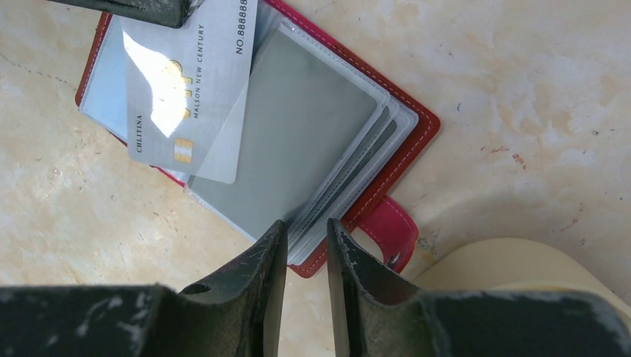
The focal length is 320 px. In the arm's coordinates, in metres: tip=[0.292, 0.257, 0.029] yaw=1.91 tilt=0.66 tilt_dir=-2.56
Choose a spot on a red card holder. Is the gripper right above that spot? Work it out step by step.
Red card holder: pixel (375, 213)
Spot straight below the gripper: (307, 225)
Offset right in the picture ~ 0.031 m
Offset up in the picture ~ 0.004 m
Picture right, in the arm's axes = (cos(yaw), sin(yaw)) = (cos(1.91), sin(1.91)) = (-0.333, 0.943)
Picture up, in the arm's axes = (-sin(yaw), cos(yaw)) = (-0.943, -0.333)
Move = offset right * picture right + offset up * picture up = 0.031 * (-0.333, 0.943) + 0.004 * (-0.943, -0.333) = (-0.014, 0.028) m
Target = tip + move = (0.292, 0.257) + (-0.014, 0.028) = (0.278, 0.285) m
Distance to move = sqrt((-0.014)**2 + 0.028**2) = 0.031 m
Lined up (within 0.02 m)? 0.031 >= 0.02, so no
